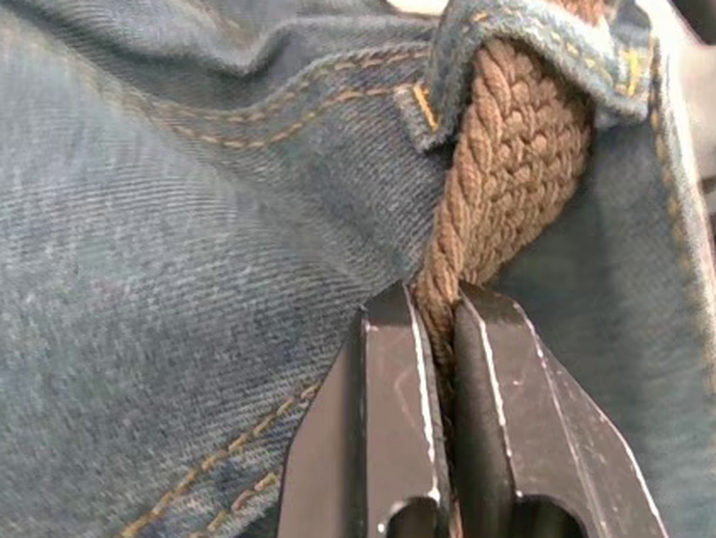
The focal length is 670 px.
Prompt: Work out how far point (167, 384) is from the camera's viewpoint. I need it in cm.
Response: around 8.9 centimetres

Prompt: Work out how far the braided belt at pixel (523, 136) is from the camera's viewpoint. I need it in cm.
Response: around 9.3 centimetres

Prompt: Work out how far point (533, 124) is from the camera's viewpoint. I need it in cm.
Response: around 9.2 centimetres

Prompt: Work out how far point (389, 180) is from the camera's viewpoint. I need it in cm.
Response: around 11.5 centimetres

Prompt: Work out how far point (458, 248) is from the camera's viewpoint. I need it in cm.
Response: around 8.7 centimetres

